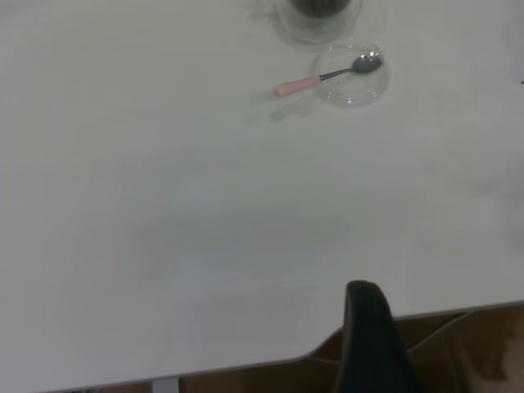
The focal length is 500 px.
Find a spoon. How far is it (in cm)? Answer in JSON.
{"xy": [366, 63], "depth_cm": 58.5}
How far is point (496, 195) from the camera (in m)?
0.513
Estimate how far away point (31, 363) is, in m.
0.455
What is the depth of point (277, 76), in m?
0.586
